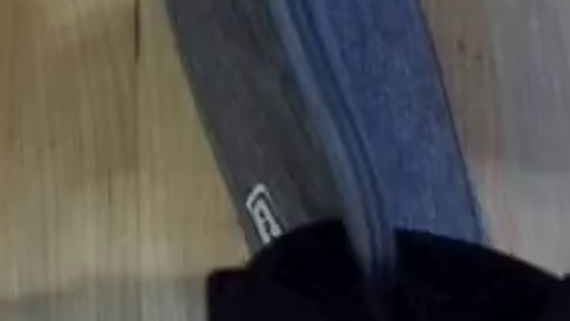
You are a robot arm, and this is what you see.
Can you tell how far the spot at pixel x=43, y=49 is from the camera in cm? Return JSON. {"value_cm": 29}
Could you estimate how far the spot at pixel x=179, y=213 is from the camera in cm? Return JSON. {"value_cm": 27}
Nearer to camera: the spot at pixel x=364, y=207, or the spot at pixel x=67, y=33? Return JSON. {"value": "spot at pixel x=364, y=207"}
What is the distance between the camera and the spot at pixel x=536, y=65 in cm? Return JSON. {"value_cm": 29}
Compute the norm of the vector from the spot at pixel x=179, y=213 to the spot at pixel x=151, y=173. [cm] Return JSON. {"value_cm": 2}
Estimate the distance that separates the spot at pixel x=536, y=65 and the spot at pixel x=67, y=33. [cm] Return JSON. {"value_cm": 18}
